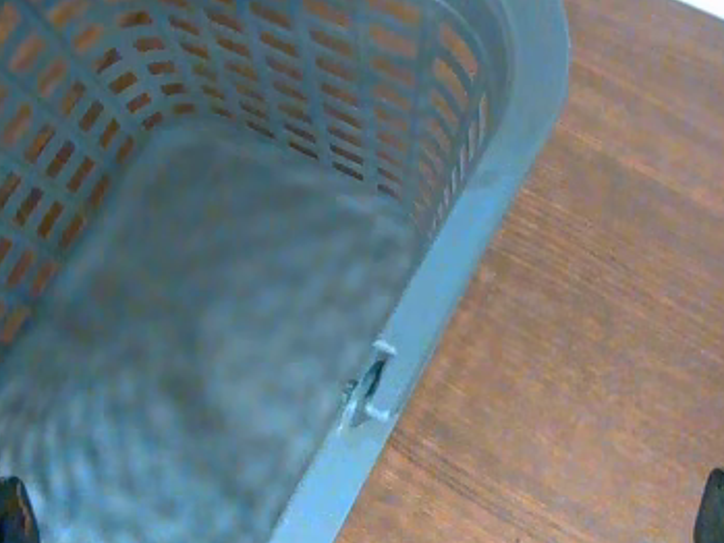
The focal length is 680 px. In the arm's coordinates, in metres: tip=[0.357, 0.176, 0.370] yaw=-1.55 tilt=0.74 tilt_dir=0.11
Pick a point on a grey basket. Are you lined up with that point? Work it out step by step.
Grey basket: pixel (247, 77)
Spot straight below the gripper: (413, 475)
Offset right in the image ≈ -0.099 m
Offset up in the image ≈ 0.237 m
Image right, in the arm's axes = (cos(yaw), sin(yaw)) = (cos(-1.55), sin(-1.55)) = (0.021, -1.000)
Image up, in the arm's axes = (-sin(yaw), cos(yaw)) = (1.000, 0.021)
Move = offset right × image right + offset up × image up = -0.099 × (0.021, -1.000) + 0.237 × (1.000, 0.021) = (0.235, 0.104) m
Target = tip + move = (0.357, 0.176) + (0.235, 0.104) = (0.592, 0.280) m
Length of the move = √(0.235² + 0.104²) = 0.257 m
Lined up (within 0.02 m)? 0.257 ≥ 0.02, so no
